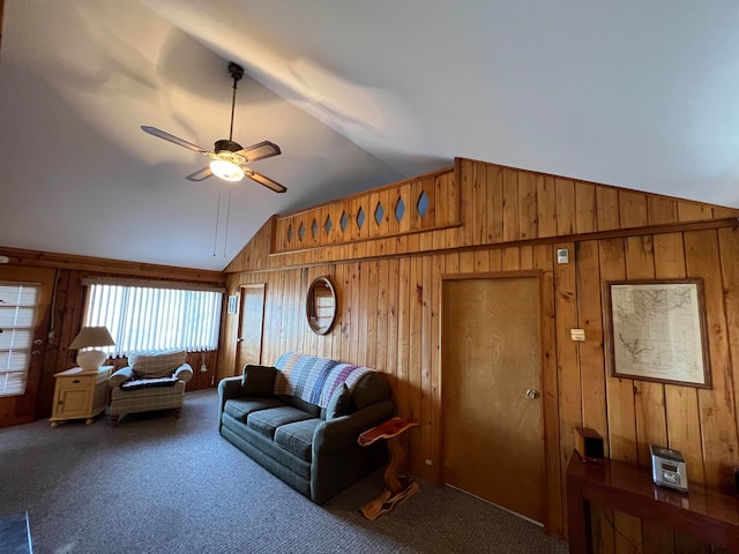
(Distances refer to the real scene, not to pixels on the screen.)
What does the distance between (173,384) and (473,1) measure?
206 inches

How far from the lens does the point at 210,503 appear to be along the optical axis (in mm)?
2488

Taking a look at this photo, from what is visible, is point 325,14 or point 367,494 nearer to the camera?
point 325,14

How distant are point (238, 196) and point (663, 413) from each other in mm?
5014

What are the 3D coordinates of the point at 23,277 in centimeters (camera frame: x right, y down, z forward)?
(-471, 1, 418)

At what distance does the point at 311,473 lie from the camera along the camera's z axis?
2572 millimetres

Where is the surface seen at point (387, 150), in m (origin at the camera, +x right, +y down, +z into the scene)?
(0.18, -1.30, 3.16)

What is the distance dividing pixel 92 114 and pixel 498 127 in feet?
12.2

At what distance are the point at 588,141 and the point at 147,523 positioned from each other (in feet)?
12.4

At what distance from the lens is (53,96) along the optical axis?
2.78 metres

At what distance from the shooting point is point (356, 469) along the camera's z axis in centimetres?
285

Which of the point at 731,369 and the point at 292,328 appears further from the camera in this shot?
the point at 292,328

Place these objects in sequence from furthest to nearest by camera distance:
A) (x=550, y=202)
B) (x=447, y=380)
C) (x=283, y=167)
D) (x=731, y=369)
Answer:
(x=283, y=167) → (x=447, y=380) → (x=550, y=202) → (x=731, y=369)

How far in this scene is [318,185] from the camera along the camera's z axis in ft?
15.0

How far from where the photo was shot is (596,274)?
89.4 inches

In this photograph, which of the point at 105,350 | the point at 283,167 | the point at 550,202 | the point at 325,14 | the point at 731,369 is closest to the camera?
the point at 325,14

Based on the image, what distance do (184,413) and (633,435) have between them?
5250mm

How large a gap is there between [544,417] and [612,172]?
1.81m

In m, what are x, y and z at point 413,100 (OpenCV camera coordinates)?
(0.28, -1.10, 1.91)

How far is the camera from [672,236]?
2.02m

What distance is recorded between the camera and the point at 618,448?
2.11 m

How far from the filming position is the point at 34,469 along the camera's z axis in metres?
2.91

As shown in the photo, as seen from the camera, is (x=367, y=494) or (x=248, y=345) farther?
(x=248, y=345)
